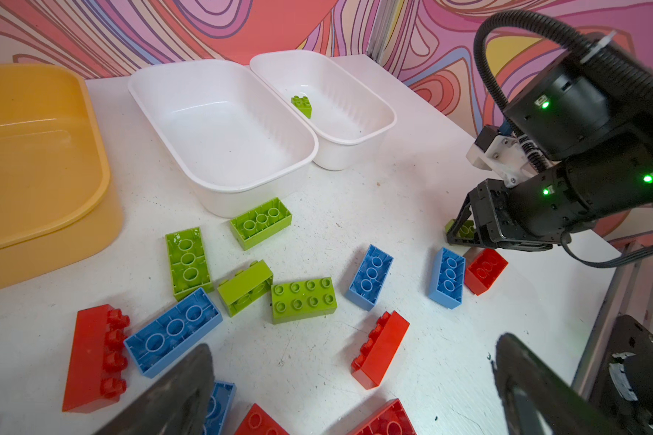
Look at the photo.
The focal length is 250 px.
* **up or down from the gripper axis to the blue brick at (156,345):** Down.
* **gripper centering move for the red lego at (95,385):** 0.162m to the left, 0.086m down.
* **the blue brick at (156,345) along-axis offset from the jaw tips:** 0.081m.
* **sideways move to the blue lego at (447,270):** 0.144m to the right.
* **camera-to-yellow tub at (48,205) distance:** 0.264m.
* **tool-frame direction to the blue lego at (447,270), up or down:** Down.
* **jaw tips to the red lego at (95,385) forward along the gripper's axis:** 0.045m.
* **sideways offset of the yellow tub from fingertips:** 0.299m to the left.
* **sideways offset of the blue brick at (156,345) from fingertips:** 0.145m to the left.
